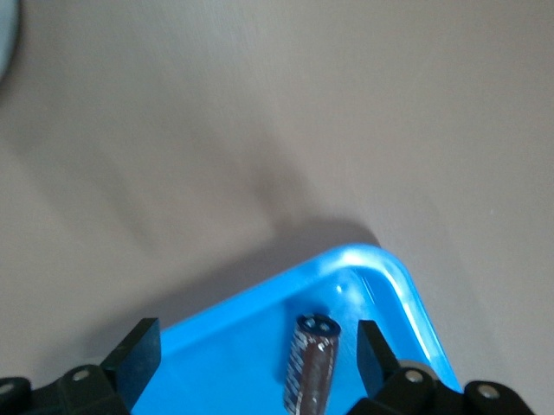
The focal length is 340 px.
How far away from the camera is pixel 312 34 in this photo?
0.656 feet

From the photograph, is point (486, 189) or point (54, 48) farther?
point (486, 189)

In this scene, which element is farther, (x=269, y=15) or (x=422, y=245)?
(x=422, y=245)

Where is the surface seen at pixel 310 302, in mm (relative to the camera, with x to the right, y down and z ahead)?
(21, 62, 227)

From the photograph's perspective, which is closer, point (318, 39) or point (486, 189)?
point (318, 39)

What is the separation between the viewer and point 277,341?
23.2 centimetres

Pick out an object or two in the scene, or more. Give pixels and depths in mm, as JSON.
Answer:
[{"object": "capacitor", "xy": [311, 364], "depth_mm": 206}, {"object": "tray", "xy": [225, 364], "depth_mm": 233}]

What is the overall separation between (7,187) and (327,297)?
0.217 m

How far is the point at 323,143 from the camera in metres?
0.212

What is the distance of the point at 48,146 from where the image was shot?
20.6cm

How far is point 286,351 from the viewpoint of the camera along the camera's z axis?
234 millimetres

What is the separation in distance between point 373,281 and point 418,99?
0.385 ft

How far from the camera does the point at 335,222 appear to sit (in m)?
0.221

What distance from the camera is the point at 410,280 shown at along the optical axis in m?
0.195

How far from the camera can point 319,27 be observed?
0.655 feet

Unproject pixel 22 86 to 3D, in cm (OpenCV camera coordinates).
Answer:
(-15.4, -7.5, 19.9)

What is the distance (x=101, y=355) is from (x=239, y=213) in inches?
5.50

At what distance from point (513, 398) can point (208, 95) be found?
19.8 cm
